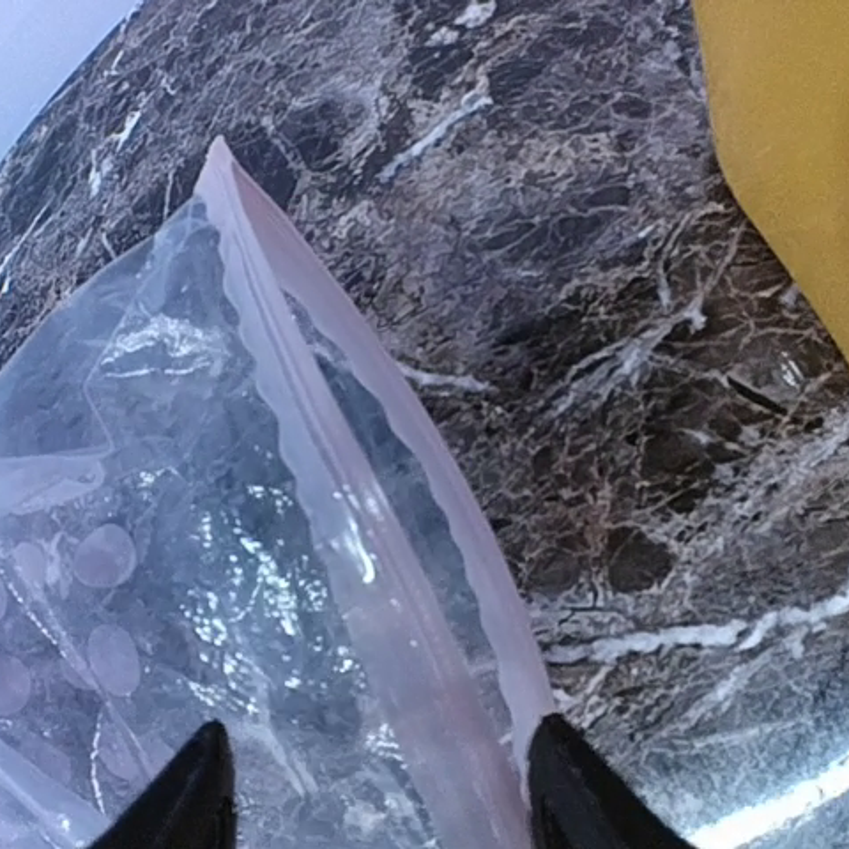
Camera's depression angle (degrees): 68°
